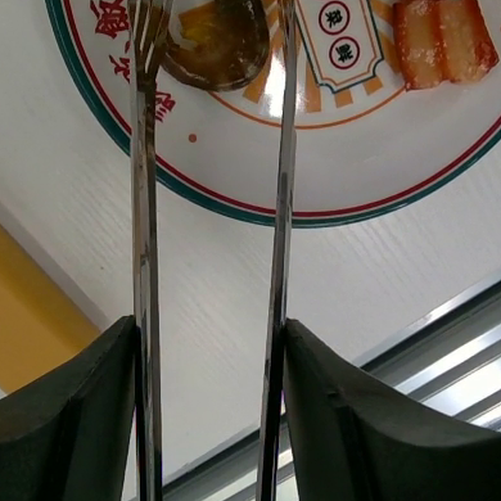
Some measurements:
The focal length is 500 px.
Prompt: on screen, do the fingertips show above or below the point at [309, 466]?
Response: In the photo, the fingertips are above the point at [309, 466].

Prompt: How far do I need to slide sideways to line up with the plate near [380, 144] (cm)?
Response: 7.1 centimetres right, approximately.

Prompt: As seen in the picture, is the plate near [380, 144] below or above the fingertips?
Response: The plate near [380, 144] appears above the fingertips in the picture.

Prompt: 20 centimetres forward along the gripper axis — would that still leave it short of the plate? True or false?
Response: false

